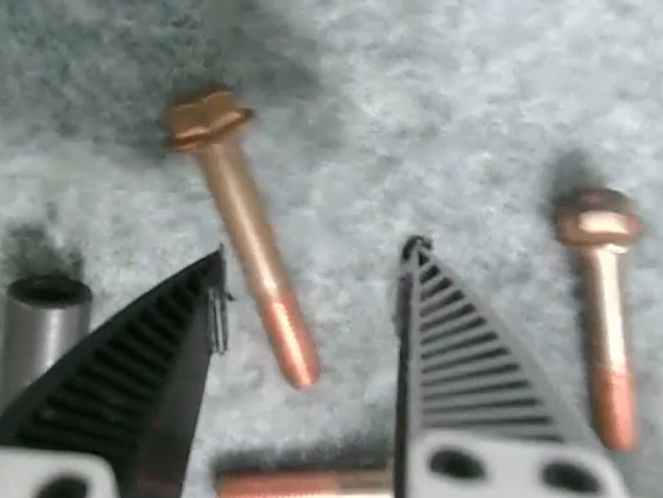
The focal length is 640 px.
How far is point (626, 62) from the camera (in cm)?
16.4
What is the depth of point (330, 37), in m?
0.148
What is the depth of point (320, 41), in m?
0.148
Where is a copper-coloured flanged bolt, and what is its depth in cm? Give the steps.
Position in the image: (243, 228)
Opposite edges: (201, 95), (273, 353)
Span in the image = sqrt((273 - 201)^2 + (353 - 95)^2) = 268 px
Real span ≈ 6.4 cm
Distance = focal length * real span / span in the image = 640 * 6.4 / 268 = 15.3 cm
